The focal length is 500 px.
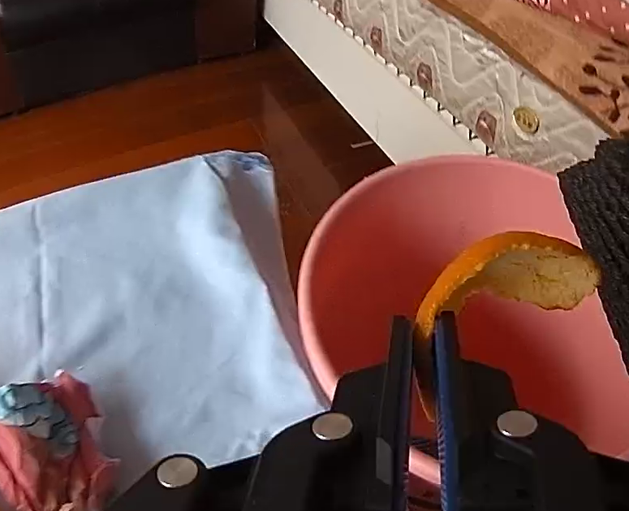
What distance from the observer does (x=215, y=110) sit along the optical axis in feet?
4.067

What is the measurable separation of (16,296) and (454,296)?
281 mm

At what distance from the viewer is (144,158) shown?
112.1 centimetres

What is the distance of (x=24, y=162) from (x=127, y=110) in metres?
0.309

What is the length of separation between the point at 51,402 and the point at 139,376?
5.4 cm

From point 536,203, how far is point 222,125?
39.40 inches

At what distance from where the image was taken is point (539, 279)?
130mm

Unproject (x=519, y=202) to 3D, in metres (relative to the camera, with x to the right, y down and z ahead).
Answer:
(0.144, -0.036, 0.332)

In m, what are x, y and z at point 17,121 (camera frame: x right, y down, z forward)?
(-0.860, -0.338, 1.199)

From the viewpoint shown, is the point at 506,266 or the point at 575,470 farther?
the point at 506,266

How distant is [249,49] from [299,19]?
288 millimetres

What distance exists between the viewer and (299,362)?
0.253 metres

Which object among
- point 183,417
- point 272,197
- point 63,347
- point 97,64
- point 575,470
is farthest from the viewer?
point 97,64

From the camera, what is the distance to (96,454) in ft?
0.699

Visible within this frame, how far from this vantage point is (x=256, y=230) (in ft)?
1.045

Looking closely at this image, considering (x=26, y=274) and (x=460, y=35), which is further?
(x=460, y=35)

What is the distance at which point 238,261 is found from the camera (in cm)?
29.4

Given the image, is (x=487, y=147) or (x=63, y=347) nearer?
(x=63, y=347)

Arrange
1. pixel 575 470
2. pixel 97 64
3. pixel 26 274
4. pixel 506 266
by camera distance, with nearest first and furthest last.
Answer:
pixel 575 470 < pixel 506 266 < pixel 26 274 < pixel 97 64

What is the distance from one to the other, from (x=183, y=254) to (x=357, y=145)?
919 millimetres

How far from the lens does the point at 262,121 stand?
1220 mm

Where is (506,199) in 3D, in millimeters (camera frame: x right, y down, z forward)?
(135, -39, 334)

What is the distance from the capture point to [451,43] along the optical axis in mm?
683
